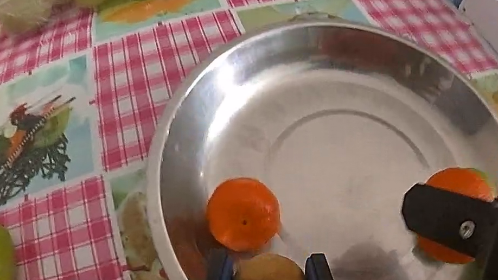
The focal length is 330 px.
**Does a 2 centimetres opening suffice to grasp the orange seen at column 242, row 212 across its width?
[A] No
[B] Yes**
A

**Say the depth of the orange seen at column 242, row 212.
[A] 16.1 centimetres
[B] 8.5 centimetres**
A

